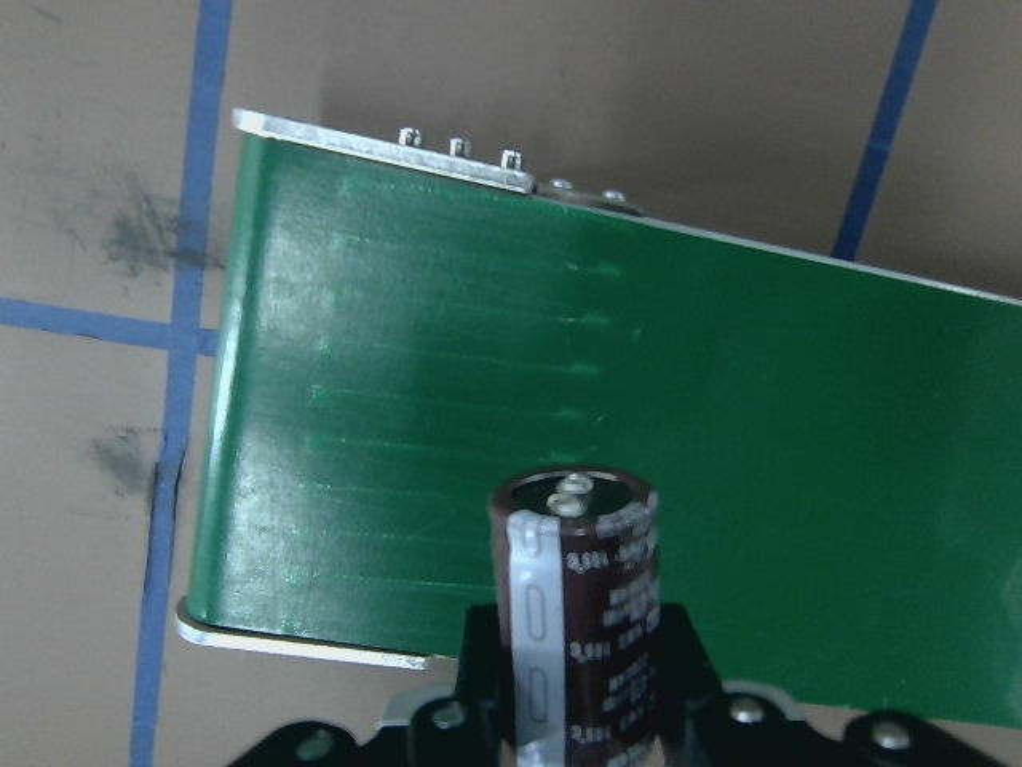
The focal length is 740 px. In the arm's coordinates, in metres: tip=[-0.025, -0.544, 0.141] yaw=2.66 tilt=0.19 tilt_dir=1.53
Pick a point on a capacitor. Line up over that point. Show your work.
Capacitor: pixel (578, 592)
Where the gripper would land: (572, 651)
Error right in the picture: about -0.003 m
Error up in the picture: about 0.030 m
Picture right, in the arm's axes = (cos(yaw), sin(yaw)) = (cos(2.66), sin(2.66)) = (-0.886, 0.463)
Picture up, in the arm's axes = (-sin(yaw), cos(yaw)) = (-0.463, -0.886)
Move = error right * picture right + error up * picture up = -0.003 * (-0.886, 0.463) + 0.030 * (-0.463, -0.886) = (-0.011, -0.028) m
New position = tip + move = (-0.025, -0.544) + (-0.011, -0.028) = (-0.036, -0.572) m
Length of the move = sqrt((-0.011)^2 + (-0.028)^2) = 0.030 m
Lined up before the move (within 0.02 m)? 0.030 >= 0.02, so no
